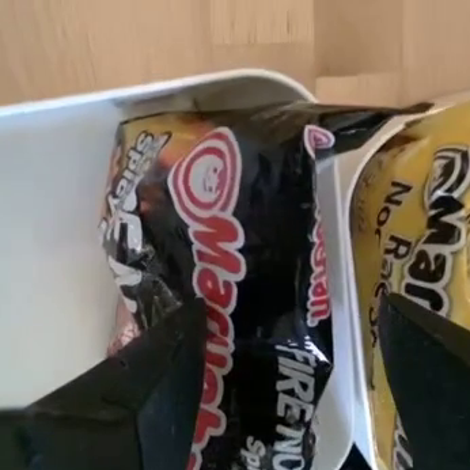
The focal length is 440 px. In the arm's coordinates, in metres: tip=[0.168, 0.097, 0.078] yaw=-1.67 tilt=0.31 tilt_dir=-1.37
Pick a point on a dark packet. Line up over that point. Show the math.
Dark packet: pixel (238, 273)
Spot straight below the gripper: (291, 319)
Error right in the image ≈ -0.015 m
Error up in the image ≈ 0.015 m
Image right, in the arm's axes = (cos(yaw), sin(yaw)) = (cos(-1.67), sin(-1.67)) = (-0.099, -0.995)
Image up, in the arm's axes = (-sin(yaw), cos(yaw)) = (0.995, -0.099)
Move = error right × image right + error up × image up = -0.015 × (-0.099, -0.995) + 0.015 × (0.995, -0.099) = (0.016, 0.013) m
Goal = tip + move = (0.168, 0.097) + (0.016, 0.013) = (0.184, 0.110) m
Distance to move = √(0.016² + 0.013²) = 0.021 m
Already lined up (within 0.02 m)? 0.021 ≥ 0.02, so no
